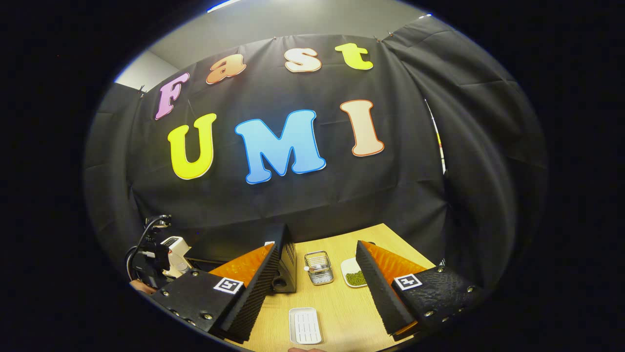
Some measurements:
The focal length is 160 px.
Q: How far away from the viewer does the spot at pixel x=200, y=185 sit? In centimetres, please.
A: About 56.4 centimetres
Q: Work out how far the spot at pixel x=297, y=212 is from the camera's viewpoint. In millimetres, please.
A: About 635 millimetres
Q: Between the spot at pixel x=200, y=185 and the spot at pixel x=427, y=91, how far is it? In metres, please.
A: About 1.207 metres
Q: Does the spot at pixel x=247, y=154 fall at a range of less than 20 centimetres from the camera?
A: No
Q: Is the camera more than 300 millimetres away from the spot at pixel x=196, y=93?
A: Yes
